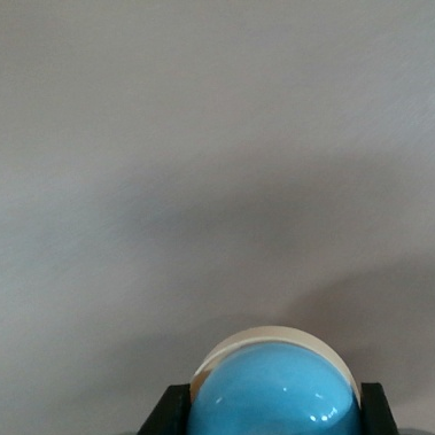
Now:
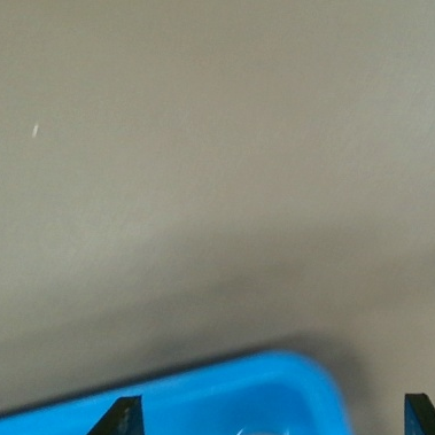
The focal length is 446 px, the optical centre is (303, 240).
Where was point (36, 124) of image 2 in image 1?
out of view
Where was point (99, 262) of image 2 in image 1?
out of view
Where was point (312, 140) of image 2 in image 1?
[257, 318]
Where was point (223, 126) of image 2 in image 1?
[143, 291]
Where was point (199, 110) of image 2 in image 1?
[111, 268]
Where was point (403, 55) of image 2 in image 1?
[379, 223]
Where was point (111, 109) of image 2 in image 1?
[0, 256]
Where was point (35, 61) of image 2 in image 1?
out of view
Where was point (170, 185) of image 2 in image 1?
[77, 354]
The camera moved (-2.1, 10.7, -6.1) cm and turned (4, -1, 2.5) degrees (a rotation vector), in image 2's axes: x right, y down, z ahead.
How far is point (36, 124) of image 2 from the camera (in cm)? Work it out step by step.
Match in image 1: out of view, so can't triangulate
Depth by eye ≈ 27.3 cm
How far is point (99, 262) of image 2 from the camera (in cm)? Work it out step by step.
Match in image 1: out of view, so can't triangulate
Depth by eye ≈ 28.0 cm
